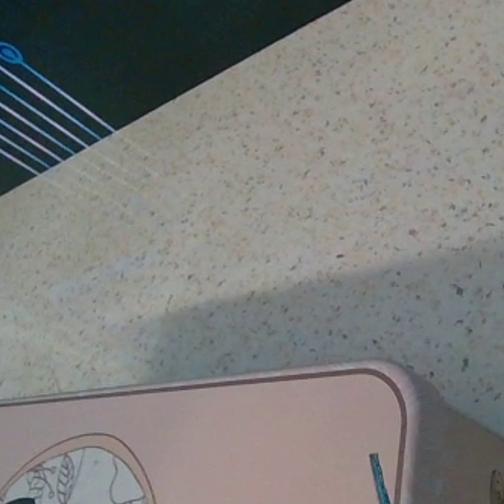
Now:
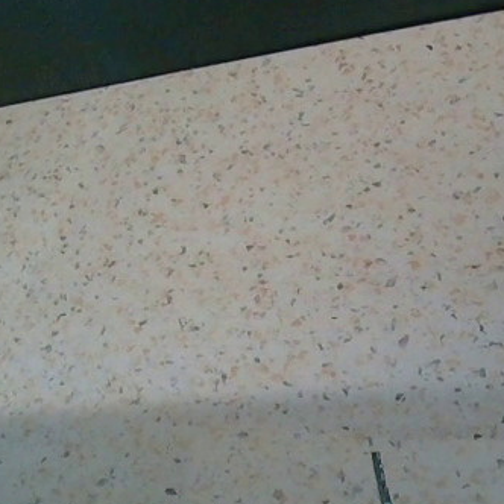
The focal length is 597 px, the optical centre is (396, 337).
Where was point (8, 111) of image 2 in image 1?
[195, 90]
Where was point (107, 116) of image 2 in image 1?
[262, 68]
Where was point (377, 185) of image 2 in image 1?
[453, 39]
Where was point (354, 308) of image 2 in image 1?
[447, 113]
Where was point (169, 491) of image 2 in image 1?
[339, 256]
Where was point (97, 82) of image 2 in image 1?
[253, 50]
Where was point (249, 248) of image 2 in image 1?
[372, 105]
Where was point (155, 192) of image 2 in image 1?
[303, 97]
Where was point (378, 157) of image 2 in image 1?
[451, 23]
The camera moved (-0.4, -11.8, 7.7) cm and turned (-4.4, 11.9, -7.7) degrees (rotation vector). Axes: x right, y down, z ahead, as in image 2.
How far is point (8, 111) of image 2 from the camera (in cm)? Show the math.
In image 1: (195, 90)
Lens distortion: too large to triangulate
Estimated depth ≈ 29.8 cm
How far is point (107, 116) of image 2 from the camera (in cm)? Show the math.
In image 1: (262, 68)
Lens distortion: small
Corrected for the turn = (262, 68) rotated by (4.4, -11.9, 7.7) degrees = (161, -36)
Disparity in y = -36 − 116 = -152 px
Pixels from centre = -36 − 337 = -373 px
Depth = (focal length × move down − pixels from centre × move ahead) ÷ disparity = (597 × (-11.8) − (-373) × 7.7) ÷ (-152) = (-7044.6 − (-2872.1)) ÷ (-152) = -4172.5 ÷ (-152) = 27.5 cm
